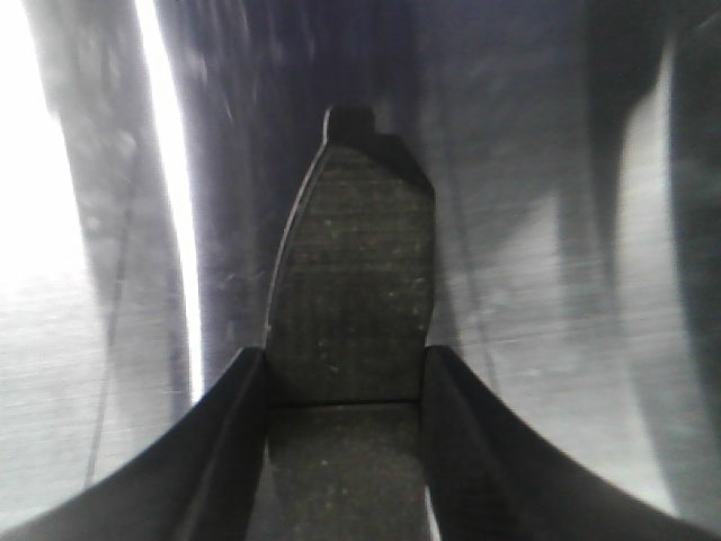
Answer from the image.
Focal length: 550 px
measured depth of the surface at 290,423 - 11.3 centimeters.
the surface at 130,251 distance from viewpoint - 18.7 centimeters.
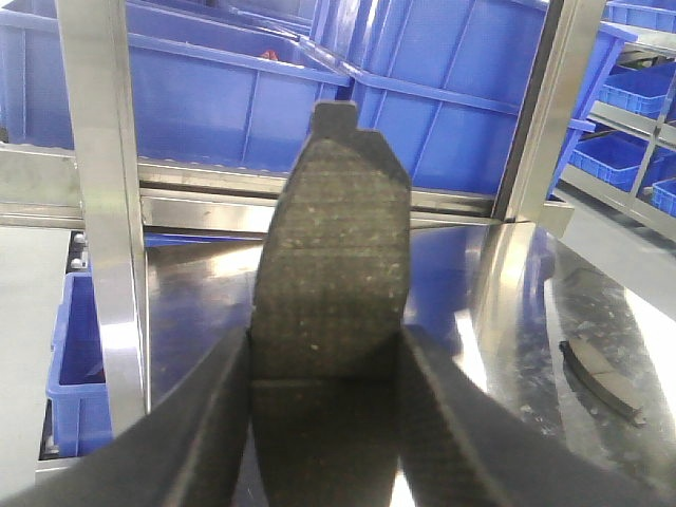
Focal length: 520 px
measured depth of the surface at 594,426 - 48.1 centimeters.
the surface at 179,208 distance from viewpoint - 67.2 centimeters.
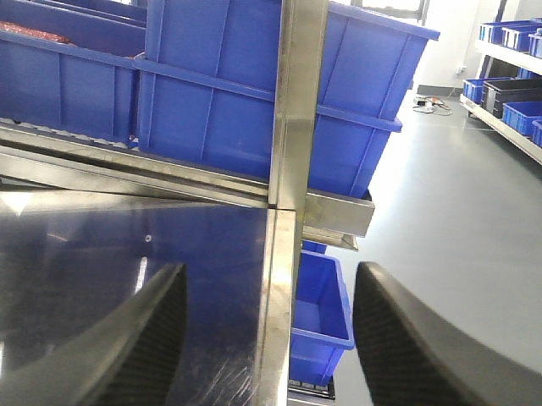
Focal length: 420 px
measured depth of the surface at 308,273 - 136.9 centimeters.
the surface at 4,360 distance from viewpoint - 40.7 centimeters.
